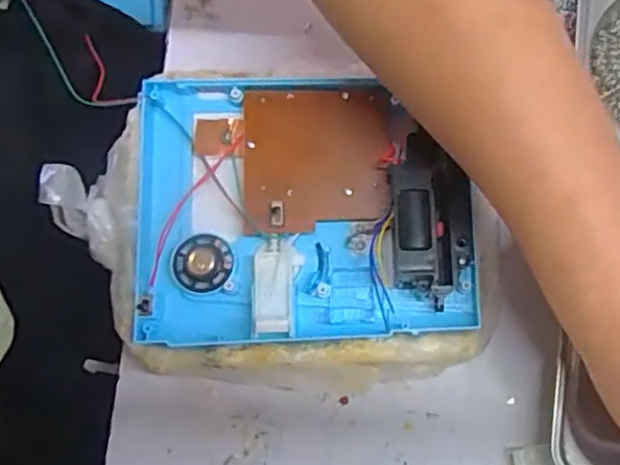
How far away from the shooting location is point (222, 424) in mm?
339

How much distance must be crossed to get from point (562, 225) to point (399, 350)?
0.11 meters

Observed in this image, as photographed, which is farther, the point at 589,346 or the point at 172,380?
the point at 172,380

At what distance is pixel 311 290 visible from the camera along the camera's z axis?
0.32 m

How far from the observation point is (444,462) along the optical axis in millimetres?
322

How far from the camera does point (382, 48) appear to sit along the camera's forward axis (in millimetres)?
245

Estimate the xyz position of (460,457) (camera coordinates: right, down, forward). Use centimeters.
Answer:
(8.0, 11.8, 32.2)

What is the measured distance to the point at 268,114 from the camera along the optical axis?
33.3 cm

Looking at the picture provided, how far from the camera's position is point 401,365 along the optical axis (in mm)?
306

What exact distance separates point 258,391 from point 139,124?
0.490ft

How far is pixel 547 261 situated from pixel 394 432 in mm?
147

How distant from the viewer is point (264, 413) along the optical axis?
0.34 metres

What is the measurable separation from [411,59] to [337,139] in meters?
0.10

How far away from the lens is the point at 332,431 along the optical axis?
33.4 centimetres

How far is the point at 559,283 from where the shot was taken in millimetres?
224

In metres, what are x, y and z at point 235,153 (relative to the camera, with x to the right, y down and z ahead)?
(-0.035, -0.040, 0.337)

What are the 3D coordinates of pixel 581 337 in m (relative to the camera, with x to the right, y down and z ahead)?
(0.103, 0.040, 0.225)

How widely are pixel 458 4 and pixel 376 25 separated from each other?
1.34 inches

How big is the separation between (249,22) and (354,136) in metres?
0.11
